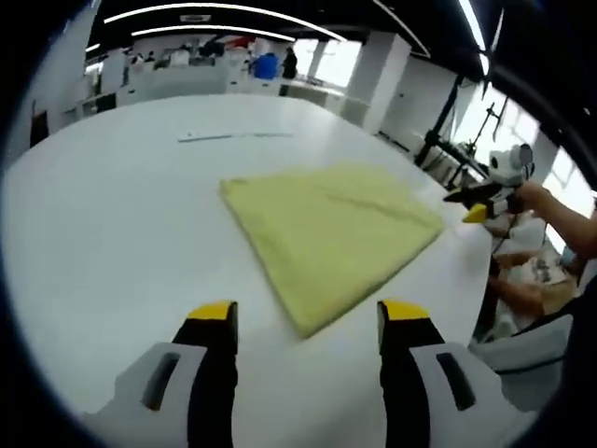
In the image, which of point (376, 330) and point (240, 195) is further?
point (240, 195)

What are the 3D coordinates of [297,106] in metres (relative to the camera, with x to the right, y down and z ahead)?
(-0.046, -0.524, 0.821)

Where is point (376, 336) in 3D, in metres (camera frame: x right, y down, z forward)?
(0.066, 0.112, 0.158)

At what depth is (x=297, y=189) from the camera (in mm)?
296

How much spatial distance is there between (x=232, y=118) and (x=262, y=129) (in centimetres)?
12.2

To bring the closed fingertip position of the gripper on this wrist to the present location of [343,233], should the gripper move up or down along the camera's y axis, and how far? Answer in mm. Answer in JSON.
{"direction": "up", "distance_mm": 32}

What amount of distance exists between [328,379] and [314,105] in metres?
1.17

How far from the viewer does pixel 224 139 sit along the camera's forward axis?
379mm

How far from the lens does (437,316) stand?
0.609 ft

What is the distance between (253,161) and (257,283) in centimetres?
23.1

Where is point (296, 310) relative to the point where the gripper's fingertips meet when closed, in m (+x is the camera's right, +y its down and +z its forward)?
(-0.007, 0.030, 0.037)

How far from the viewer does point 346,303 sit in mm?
178

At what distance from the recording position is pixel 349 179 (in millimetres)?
372

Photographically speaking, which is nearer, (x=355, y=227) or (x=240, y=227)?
(x=240, y=227)

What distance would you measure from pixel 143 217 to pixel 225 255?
123 mm

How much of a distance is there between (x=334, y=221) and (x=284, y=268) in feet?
0.34

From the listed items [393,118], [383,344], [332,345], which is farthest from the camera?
[393,118]

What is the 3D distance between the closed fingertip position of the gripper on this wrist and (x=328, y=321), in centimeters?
5.9

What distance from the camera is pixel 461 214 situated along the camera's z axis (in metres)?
0.46

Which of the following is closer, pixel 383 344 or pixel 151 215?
pixel 383 344

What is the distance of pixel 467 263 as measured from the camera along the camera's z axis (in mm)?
285

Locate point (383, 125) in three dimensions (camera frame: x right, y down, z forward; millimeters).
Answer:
(1985, -2419, 4445)

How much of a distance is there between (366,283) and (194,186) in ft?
0.84

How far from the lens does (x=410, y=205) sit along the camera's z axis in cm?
37.5

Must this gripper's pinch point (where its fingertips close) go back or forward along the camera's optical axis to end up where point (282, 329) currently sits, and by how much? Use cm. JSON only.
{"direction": "forward", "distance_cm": 2.2}

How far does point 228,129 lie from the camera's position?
422mm

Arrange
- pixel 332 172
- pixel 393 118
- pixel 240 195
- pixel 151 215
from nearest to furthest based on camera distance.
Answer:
pixel 151 215 → pixel 240 195 → pixel 332 172 → pixel 393 118
